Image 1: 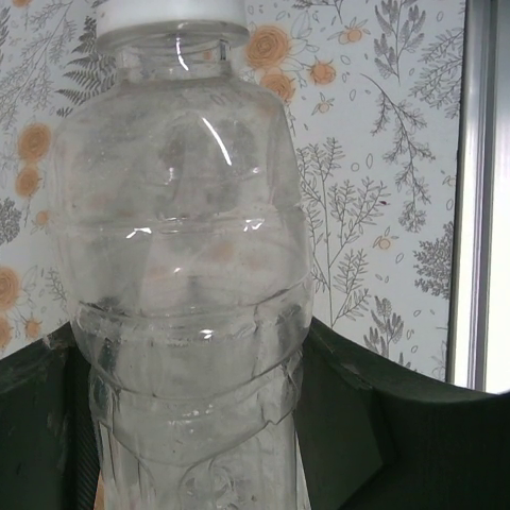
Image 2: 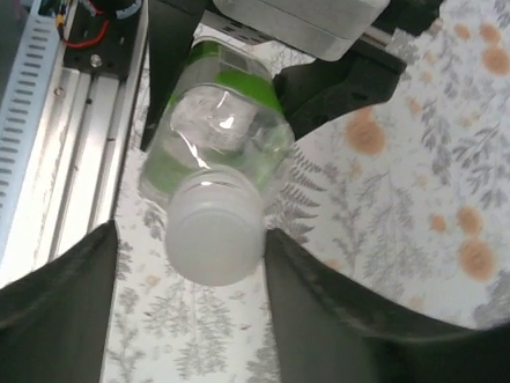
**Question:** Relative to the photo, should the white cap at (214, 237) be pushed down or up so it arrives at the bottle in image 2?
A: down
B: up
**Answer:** B: up

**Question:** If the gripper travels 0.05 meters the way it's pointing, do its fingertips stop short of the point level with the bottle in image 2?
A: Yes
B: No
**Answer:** B: No

